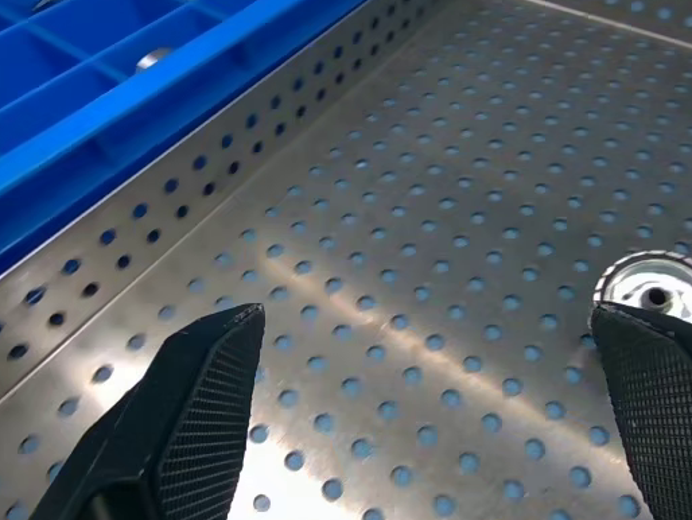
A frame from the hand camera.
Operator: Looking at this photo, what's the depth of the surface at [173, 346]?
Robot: 78 mm
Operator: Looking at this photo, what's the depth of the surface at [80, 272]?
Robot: 208 mm
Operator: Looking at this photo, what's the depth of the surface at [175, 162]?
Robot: 221 mm
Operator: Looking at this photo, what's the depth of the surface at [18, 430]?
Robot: 198 mm
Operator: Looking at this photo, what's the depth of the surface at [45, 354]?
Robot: 212 mm
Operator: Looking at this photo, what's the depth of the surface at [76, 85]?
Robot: 244 mm
